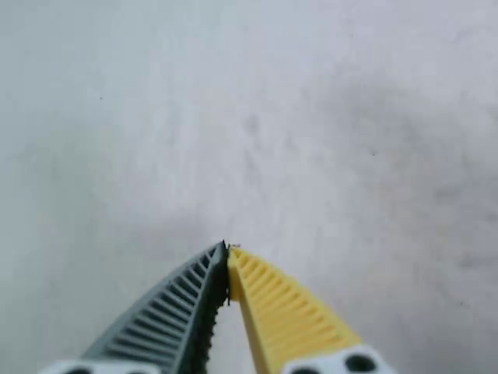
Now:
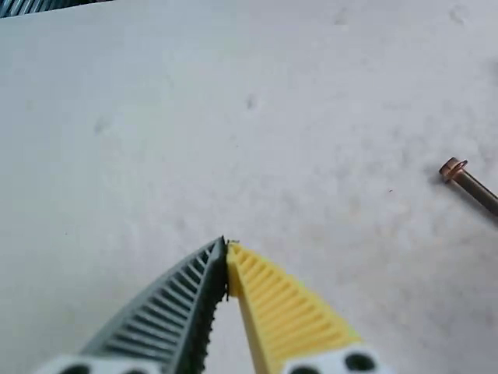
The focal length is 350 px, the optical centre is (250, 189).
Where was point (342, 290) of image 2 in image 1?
[452, 258]
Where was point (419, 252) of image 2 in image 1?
out of view
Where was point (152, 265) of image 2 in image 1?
[198, 153]
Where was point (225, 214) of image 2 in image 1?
[308, 112]
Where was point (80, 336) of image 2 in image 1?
[93, 216]
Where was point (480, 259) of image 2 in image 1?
out of view
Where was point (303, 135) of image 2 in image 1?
[445, 29]
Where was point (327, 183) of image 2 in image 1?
[465, 106]
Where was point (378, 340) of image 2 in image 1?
[485, 337]
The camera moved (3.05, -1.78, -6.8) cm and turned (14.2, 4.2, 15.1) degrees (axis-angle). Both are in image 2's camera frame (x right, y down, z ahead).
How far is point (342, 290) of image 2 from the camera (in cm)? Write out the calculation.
In image 1: (452, 258)
Lens distortion: small
Corrected for the turn = (452, 258) rotated by (-14.2, -4.2, -15.1) degrees = (453, 293)
Shift in x = 453 - 342 = 111 px
Pixels from centre = 453 - 250 = 203 px
Depth = (focal length · move right - pixels from centre · move ahead) / shift = (350 · 3.05 - 203 · (-6.8)) / 111 = (1067.5 - (-1380.4)) / 111 = 2447.9 / 111 = 22.1 cm
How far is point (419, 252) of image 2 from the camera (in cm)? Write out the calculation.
In image 1: out of view, so can't triangulate
Depth by eye ≈ 22.8 cm
